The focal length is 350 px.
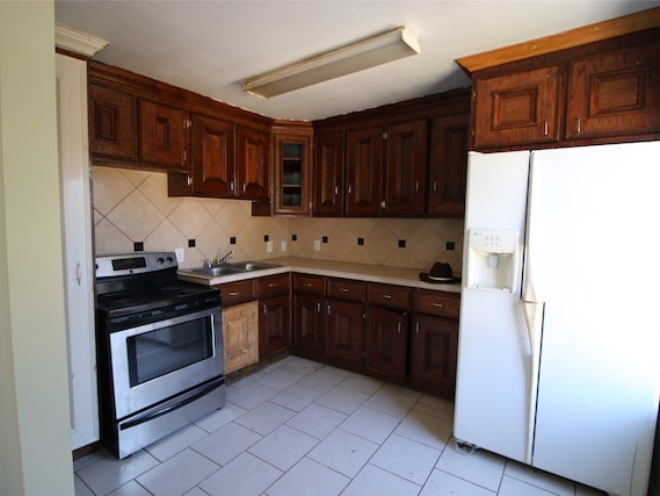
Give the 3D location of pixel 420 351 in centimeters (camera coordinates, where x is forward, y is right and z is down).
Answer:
(258, 68, 77)

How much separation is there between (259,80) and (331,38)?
0.65m

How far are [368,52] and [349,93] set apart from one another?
0.78 m

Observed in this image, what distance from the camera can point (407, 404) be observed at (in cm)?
254

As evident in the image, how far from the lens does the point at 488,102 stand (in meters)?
1.94

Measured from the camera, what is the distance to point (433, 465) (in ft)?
6.30

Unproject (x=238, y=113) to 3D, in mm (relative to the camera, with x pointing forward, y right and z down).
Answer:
(2990, -779, -1150)

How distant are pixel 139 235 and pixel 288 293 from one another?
132 centimetres

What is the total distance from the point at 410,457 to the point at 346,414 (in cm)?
56

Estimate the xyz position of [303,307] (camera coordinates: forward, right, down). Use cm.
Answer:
(324, -24, 55)

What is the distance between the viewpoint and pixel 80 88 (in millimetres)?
1905

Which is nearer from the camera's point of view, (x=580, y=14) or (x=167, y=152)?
(x=580, y=14)

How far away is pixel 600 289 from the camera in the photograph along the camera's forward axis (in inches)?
63.0

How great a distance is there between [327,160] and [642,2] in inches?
91.1

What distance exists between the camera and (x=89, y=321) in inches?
77.5

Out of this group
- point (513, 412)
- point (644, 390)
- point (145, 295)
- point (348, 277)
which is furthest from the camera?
point (348, 277)

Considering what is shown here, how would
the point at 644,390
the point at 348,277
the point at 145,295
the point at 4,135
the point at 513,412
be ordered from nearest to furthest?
the point at 4,135 → the point at 644,390 → the point at 513,412 → the point at 145,295 → the point at 348,277

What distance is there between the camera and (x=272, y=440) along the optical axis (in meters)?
2.13

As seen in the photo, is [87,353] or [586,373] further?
[87,353]

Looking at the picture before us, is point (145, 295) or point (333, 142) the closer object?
point (145, 295)

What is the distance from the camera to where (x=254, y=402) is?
258cm

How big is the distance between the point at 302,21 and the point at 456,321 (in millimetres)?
2025

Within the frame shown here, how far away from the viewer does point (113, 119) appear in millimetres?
2188
